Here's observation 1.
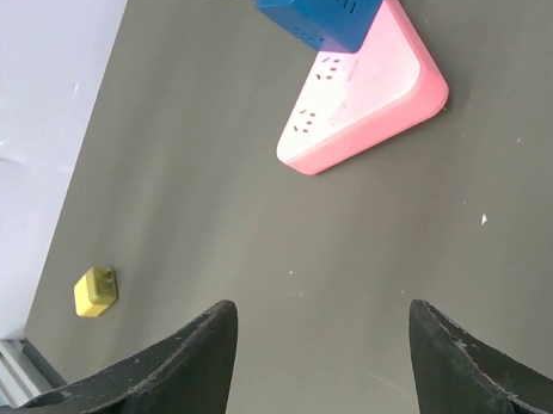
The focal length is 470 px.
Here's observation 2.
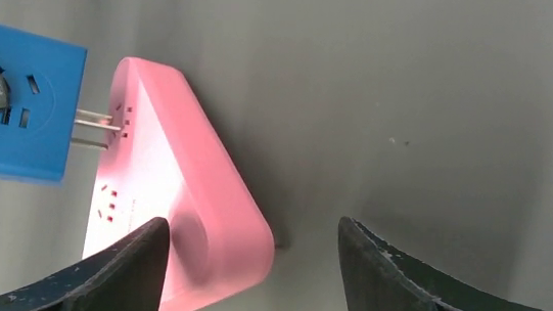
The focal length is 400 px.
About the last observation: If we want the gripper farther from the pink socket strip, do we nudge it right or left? Right.
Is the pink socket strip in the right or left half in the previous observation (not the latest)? Right.
